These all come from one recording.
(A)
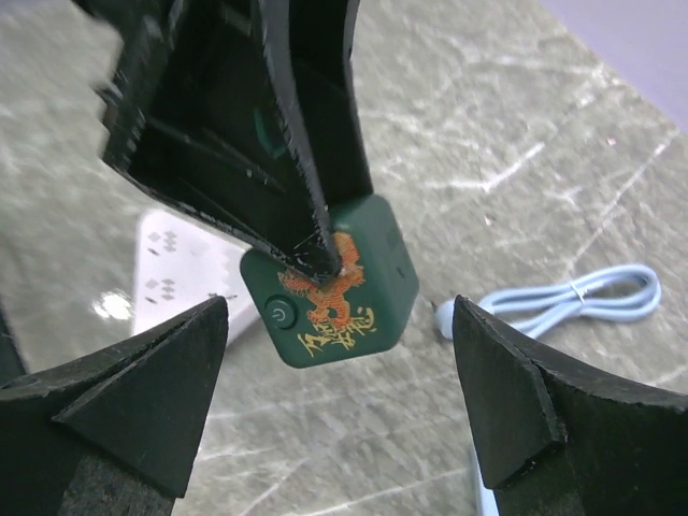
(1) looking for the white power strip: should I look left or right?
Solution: left
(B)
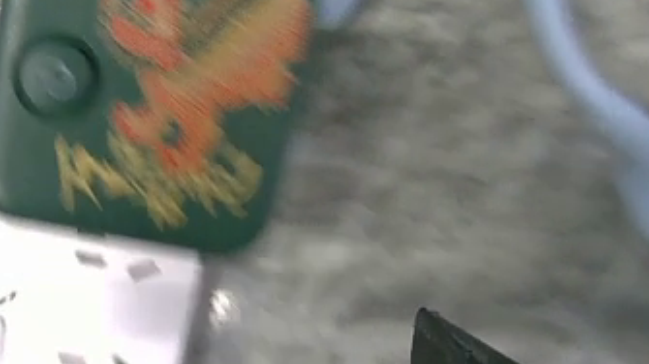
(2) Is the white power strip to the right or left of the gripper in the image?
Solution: left
